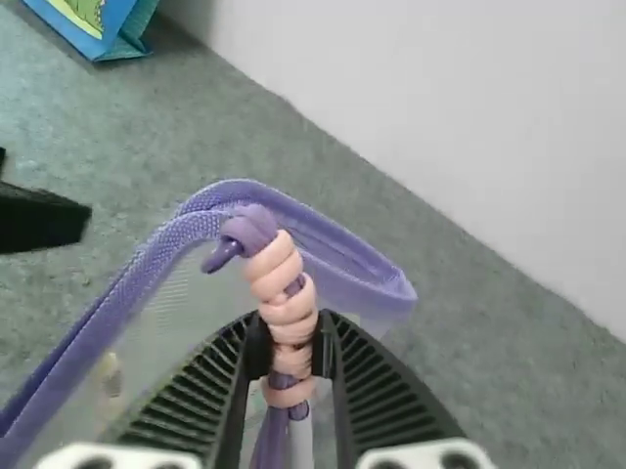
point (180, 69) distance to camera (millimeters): 544
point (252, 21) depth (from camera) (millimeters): 537
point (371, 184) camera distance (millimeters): 517
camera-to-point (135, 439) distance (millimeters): 77
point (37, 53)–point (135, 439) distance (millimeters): 554
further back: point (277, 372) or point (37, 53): point (37, 53)
